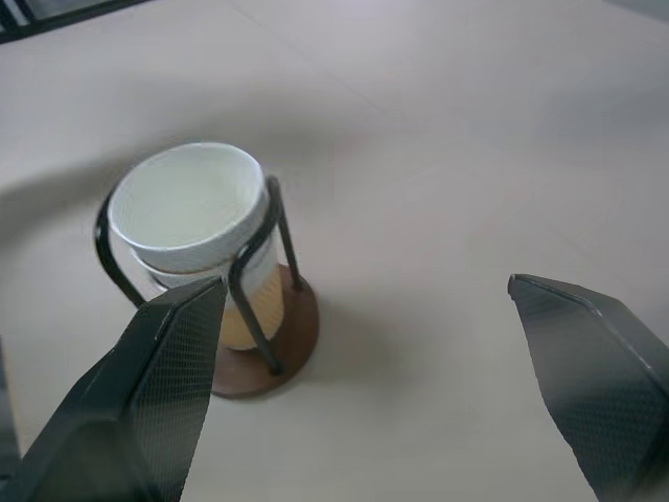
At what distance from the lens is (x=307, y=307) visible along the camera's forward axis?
30.0cm

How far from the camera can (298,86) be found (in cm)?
49.8

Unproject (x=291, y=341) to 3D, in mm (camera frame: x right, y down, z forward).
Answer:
(-26, 63, 286)

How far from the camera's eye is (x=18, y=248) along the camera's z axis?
0.358 meters

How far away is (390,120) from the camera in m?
0.445

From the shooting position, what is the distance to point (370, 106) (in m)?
0.463

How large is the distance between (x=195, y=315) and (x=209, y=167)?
5.38 inches

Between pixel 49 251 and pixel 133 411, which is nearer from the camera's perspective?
pixel 133 411

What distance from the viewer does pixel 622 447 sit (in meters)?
0.065

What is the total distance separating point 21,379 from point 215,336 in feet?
0.928

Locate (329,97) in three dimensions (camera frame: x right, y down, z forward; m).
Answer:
(0.001, -0.177, 0.477)

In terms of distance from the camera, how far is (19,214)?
0.383 m

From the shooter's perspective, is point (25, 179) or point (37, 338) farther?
point (25, 179)

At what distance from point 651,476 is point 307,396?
0.224 meters

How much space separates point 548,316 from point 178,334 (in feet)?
0.241

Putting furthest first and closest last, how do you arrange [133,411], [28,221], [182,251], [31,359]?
[28,221] > [31,359] > [182,251] > [133,411]

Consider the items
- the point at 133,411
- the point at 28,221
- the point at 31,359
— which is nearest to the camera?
the point at 133,411

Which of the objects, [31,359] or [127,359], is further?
[31,359]

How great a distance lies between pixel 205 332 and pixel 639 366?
78 mm

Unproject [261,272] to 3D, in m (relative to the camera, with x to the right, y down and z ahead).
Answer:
(-0.035, 0.011, 0.214)

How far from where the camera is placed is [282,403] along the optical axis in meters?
0.266

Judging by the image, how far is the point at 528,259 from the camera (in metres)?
0.326

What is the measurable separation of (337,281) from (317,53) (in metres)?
0.365
